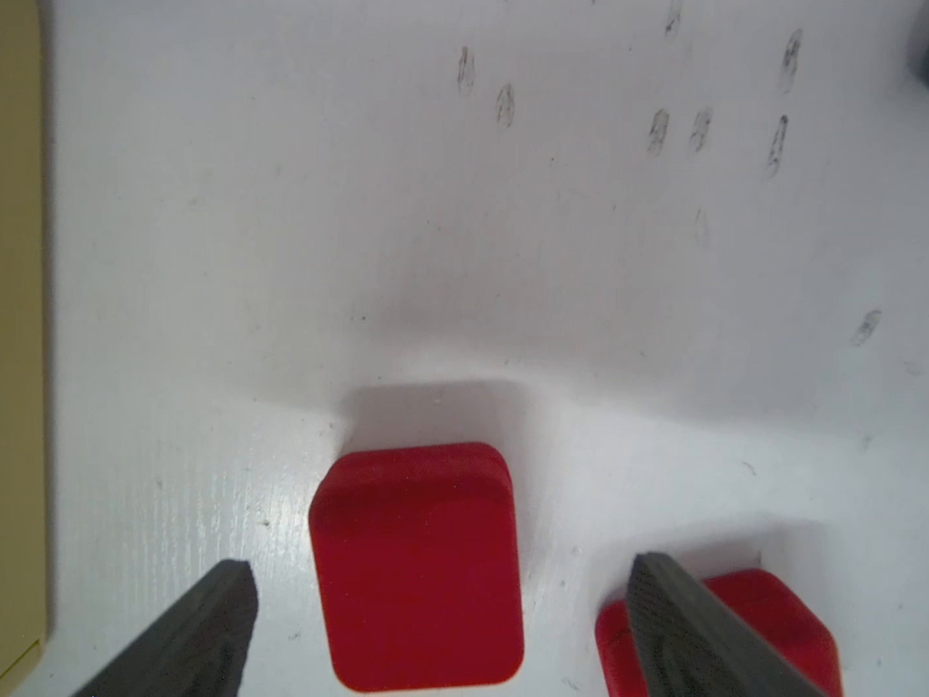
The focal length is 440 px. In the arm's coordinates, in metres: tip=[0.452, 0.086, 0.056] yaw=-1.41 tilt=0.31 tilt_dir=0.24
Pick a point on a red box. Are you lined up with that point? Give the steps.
Red box: at (415, 565)
Where the gripper would land: (416, 523)
Error right in the image ≈ 0.000 m
Error up in the image ≈ -0.011 m
Image right, in the arm's axes = (cos(yaw), sin(yaw)) = (cos(-1.41), sin(-1.41)) = (0.160, -0.987)
Image up, in the arm's axes = (-sin(yaw), cos(yaw)) = (0.987, 0.160)
Move = error right · image right + error up · image up = 0.000 · (0.160, -0.987) + (-0.011) · (0.987, 0.160) = (-0.011, -0.002) m
Target = tip + move = (0.452, 0.086) + (-0.011, -0.002) = (0.441, 0.084) m
Length of the move = √((-0.011)² + (-0.002)²) = 0.011 m
Lined up (within 0.02 m)? 0.011 < 0.02, so yes
